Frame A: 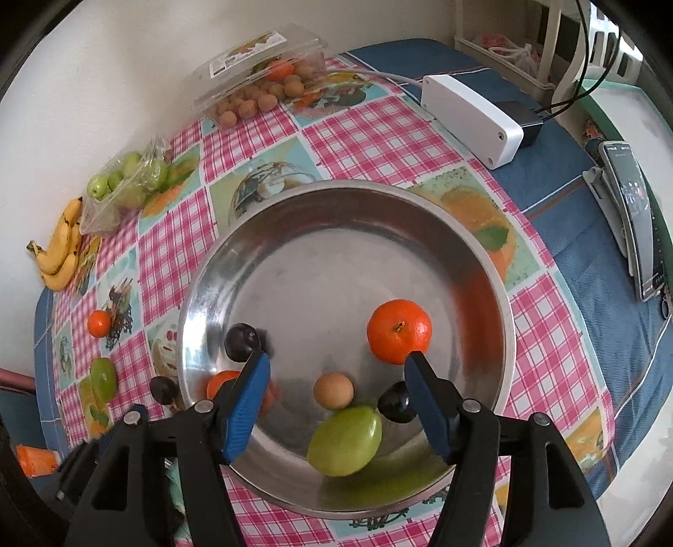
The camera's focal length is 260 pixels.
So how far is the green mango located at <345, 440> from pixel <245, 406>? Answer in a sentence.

Measured in 3D, the distance from the green mango located at <345, 440> to pixel <245, 406> is 6.9 cm.

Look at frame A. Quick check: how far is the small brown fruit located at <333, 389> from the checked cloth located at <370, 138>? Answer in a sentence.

The distance from the small brown fruit located at <333, 389> to the checked cloth located at <370, 138> is 22.6 cm.

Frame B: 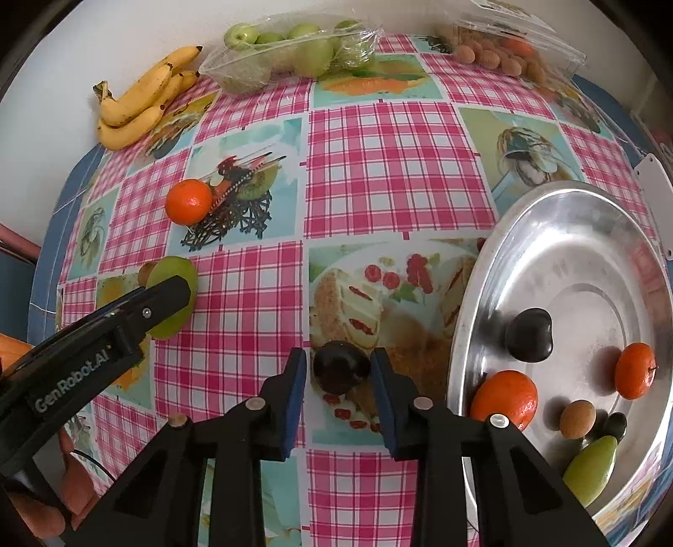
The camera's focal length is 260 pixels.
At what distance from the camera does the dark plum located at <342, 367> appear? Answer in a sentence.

The depth of the dark plum located at <342, 367> is 11.5 cm.

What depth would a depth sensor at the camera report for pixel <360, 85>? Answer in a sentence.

Along the camera's viewing axis, pixel <360, 85> is 18.2 cm out.

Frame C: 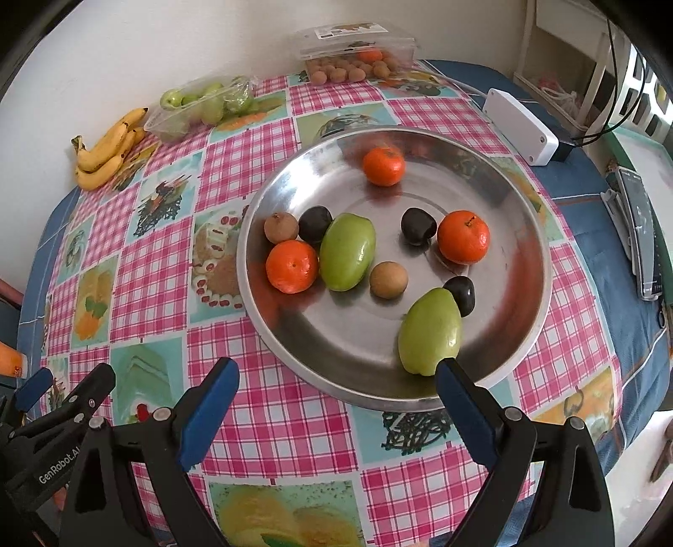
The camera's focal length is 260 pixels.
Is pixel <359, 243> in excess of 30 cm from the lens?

no

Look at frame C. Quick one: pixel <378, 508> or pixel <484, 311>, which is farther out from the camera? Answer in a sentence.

When pixel <484, 311> and pixel <378, 508> are compared by camera distance, the farther is pixel <484, 311>.

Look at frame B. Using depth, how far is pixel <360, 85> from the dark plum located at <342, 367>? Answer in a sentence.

From pixel <360, 85> to the dark plum located at <342, 367> it is 23.4 cm.

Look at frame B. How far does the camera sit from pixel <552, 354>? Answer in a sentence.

The distance between the lens and pixel <552, 354> is 11.1 cm.

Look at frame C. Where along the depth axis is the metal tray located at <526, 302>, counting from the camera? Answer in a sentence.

Seen from the camera, the metal tray located at <526, 302> lies at a depth of 14.6 cm.

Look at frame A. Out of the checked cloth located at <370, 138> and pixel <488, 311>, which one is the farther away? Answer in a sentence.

Of the two, the checked cloth located at <370, 138> and pixel <488, 311>, the farther is the checked cloth located at <370, 138>.

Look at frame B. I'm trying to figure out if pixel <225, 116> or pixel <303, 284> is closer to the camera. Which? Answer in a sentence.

Looking at pixel <225, 116> and pixel <303, 284>, the camera sits closer to pixel <303, 284>.

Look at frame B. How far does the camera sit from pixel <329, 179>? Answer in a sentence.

Pixel <329, 179> is at a depth of 16.3 cm.

